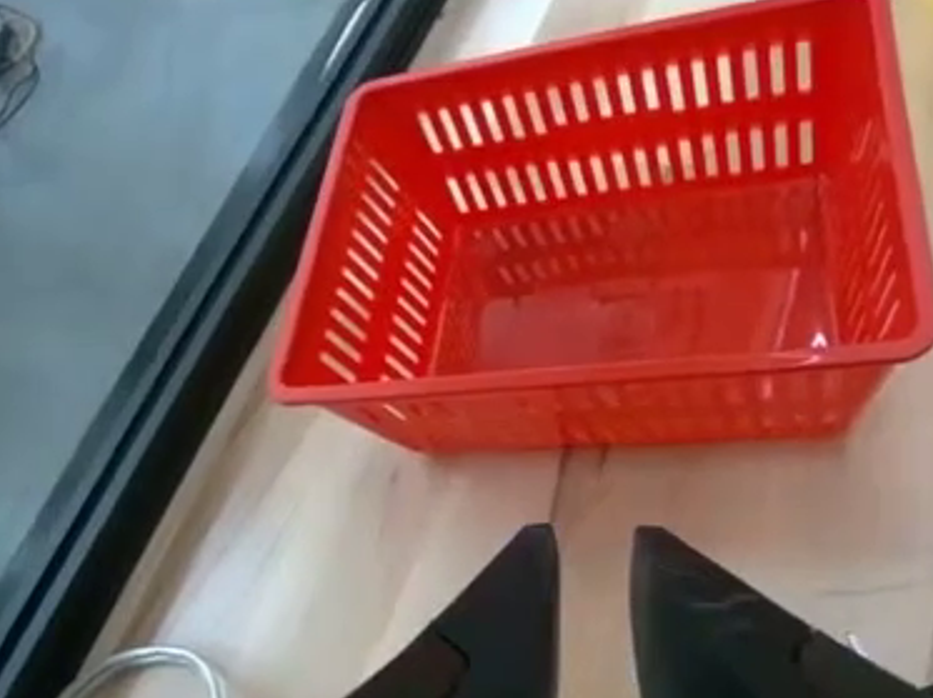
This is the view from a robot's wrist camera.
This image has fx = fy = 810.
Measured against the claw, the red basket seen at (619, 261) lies right.
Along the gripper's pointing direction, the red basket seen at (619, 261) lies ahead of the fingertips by 17.1 centimetres.
